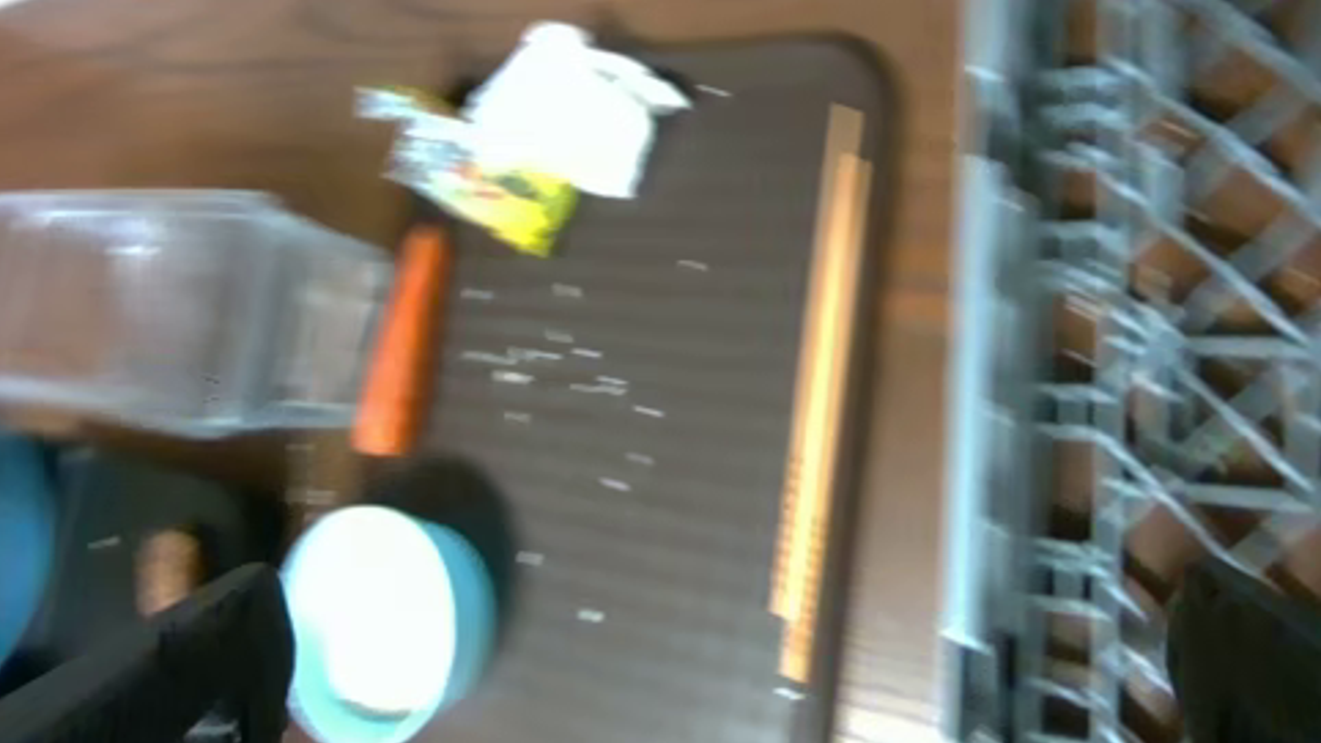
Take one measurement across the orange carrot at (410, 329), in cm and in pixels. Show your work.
Actual span ≈ 13.4 cm
Edges: (378, 454), (438, 228)
Span in the image = sqrt((438 - 378)^2 + (454 - 228)^2) = 234 px
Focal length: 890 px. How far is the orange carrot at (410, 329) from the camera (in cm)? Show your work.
Distance = focal length * actual span / span in the image = 890 * 13.4 / 234 = 51.0 cm
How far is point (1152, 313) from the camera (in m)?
0.346
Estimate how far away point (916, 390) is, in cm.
39.8
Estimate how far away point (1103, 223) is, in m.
0.362
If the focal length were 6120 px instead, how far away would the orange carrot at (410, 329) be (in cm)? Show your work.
Distance = focal length * actual span / span in the image = 6120 * 13.4 / 234 = 350.5 cm
